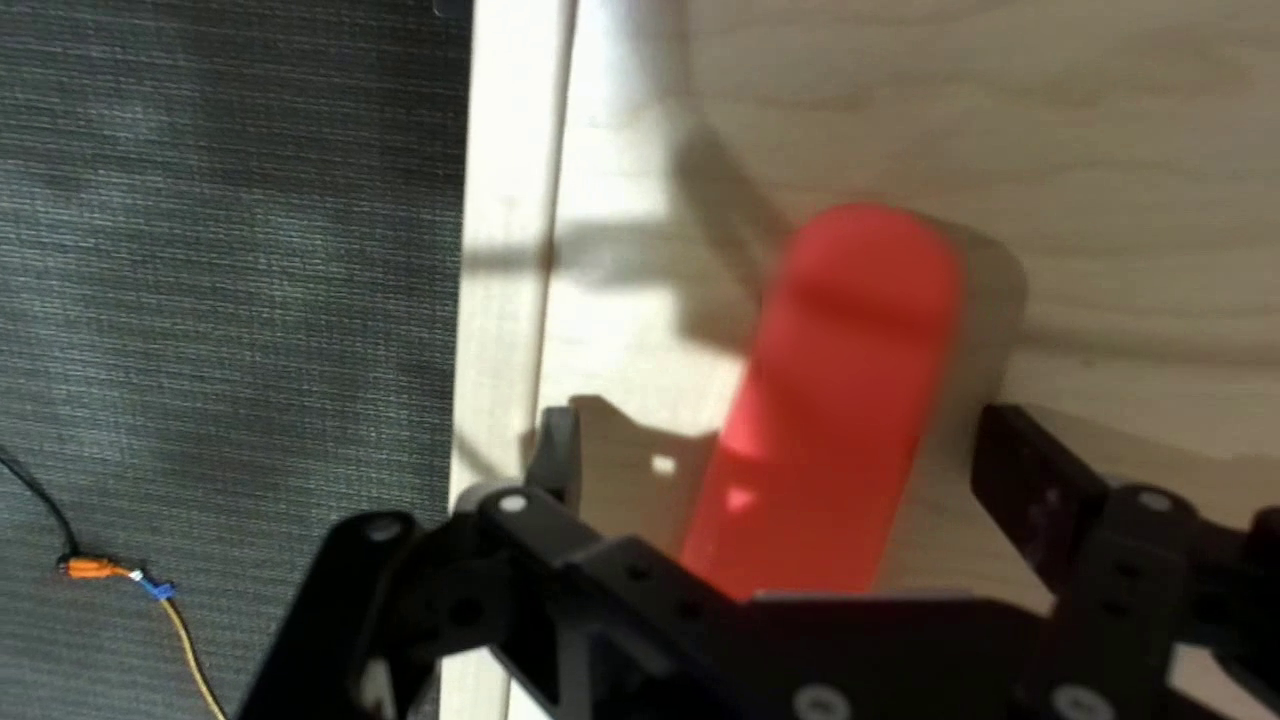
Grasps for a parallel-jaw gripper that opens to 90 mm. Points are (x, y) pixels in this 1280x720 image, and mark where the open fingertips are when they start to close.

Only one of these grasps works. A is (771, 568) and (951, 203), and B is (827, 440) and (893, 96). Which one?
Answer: A

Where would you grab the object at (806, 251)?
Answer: [[686, 357], [960, 431]]

